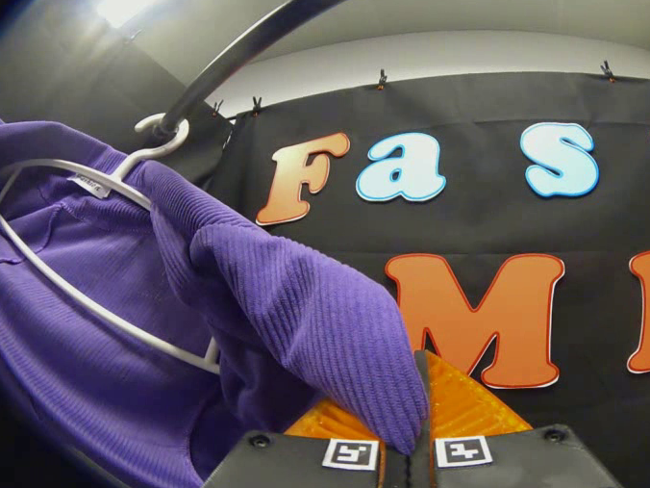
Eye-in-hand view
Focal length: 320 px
Not the pixel distance, the real one: how far is the spot at pixel (494, 380) from the spot at pixel (257, 216)?
86 centimeters
Please compute the straight-line distance between the spot at pixel (291, 321) and the spot at pixel (540, 32).
257 centimeters
Which is farther out, the spot at pixel (291, 321) or the spot at pixel (540, 32)?
The spot at pixel (540, 32)
Answer this for the image: the spot at pixel (572, 286) closer to the camera than the spot at pixel (428, 94)? (Y/N)
Y
depth of the spot at pixel (494, 380)
50 centimeters
Am I right that the spot at pixel (577, 271) is closer to the camera than the spot at pixel (257, 216), or not? (Y/N)
Y
how far the spot at pixel (577, 271) from the spot at pixel (428, 94)
77 centimeters
